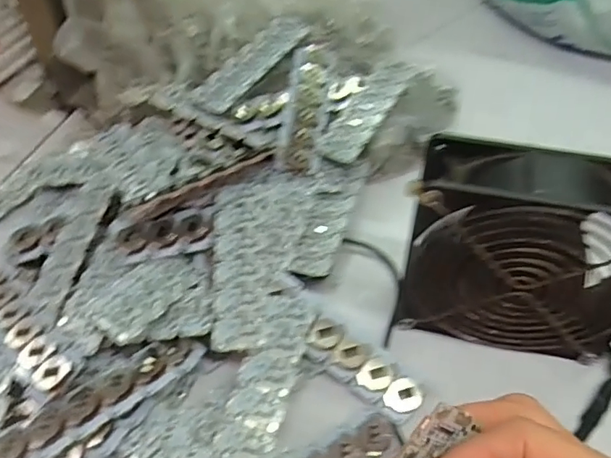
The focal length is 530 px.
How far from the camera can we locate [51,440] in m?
0.256

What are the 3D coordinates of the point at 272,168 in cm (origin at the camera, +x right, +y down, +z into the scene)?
(-2.2, -4.0, 35.5)

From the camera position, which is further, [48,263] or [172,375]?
[48,263]

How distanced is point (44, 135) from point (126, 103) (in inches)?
3.80

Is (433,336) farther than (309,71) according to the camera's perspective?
No

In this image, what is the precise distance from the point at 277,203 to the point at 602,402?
218mm

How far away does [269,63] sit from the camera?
39.8 cm

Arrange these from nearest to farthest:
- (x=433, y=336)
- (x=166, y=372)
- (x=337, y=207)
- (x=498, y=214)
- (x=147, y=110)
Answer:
(x=498, y=214) → (x=166, y=372) → (x=433, y=336) → (x=337, y=207) → (x=147, y=110)

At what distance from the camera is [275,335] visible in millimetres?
286

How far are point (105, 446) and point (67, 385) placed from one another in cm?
3.7

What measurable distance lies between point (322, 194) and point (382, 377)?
0.428 feet

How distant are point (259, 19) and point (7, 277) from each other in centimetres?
26.5

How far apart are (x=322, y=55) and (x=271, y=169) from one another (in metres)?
0.110

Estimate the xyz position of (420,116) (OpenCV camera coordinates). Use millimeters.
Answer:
(87, -84, 391)

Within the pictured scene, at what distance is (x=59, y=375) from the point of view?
27.2 cm

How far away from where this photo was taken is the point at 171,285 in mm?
306

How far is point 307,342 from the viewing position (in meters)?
0.291

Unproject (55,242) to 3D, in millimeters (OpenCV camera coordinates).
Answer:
(-154, 9, 335)

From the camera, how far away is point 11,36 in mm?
505

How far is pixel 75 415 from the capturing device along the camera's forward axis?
10.32 inches

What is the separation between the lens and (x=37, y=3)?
0.448m

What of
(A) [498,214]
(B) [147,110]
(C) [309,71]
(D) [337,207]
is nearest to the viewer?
(A) [498,214]

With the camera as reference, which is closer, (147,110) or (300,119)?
(300,119)
